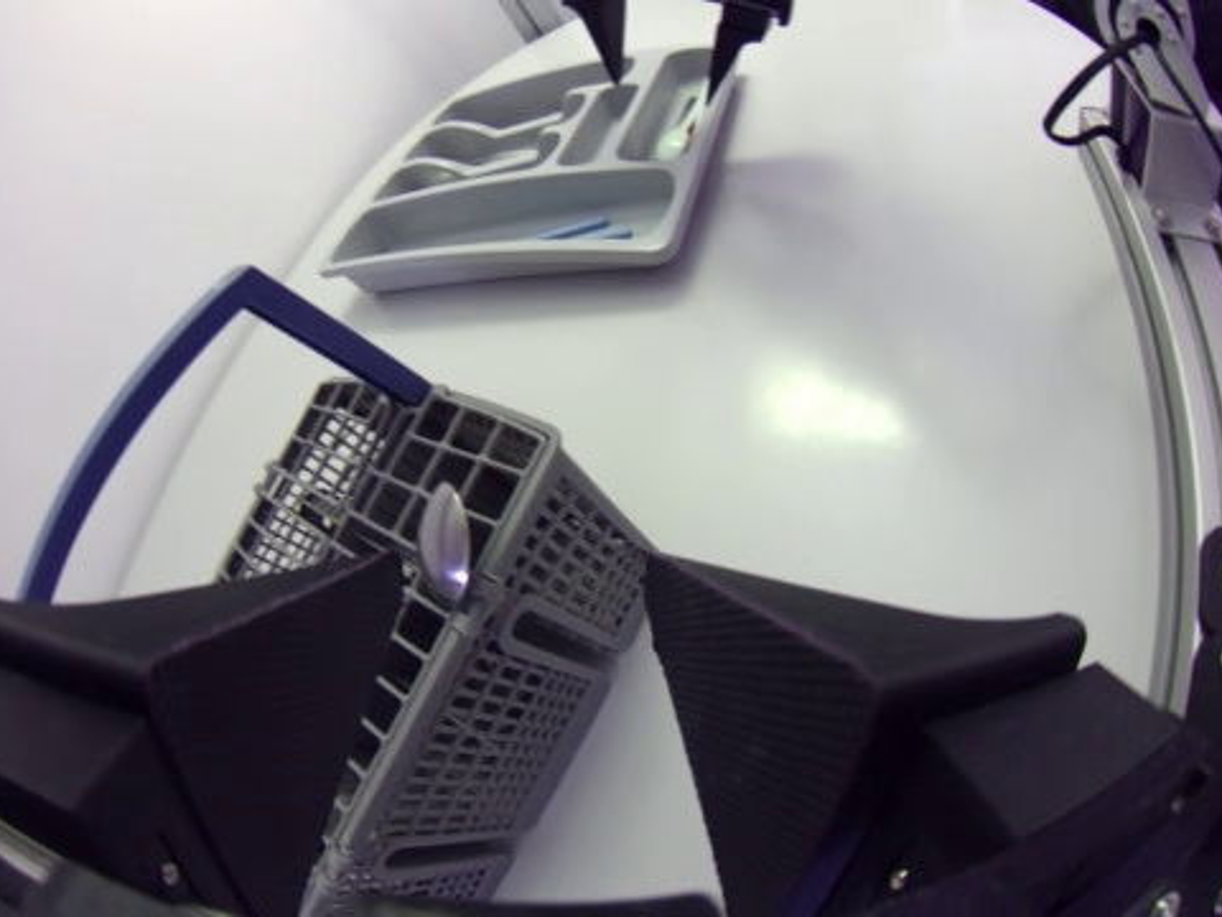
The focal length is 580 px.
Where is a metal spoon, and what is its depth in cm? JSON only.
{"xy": [441, 533], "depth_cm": 15.3}
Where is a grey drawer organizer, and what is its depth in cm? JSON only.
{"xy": [469, 192], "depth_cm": 46.6}
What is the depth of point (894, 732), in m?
0.038
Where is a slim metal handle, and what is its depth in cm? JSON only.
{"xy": [248, 294], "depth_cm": 15.7}
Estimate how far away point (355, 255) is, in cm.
54.1
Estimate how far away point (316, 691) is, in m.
0.071
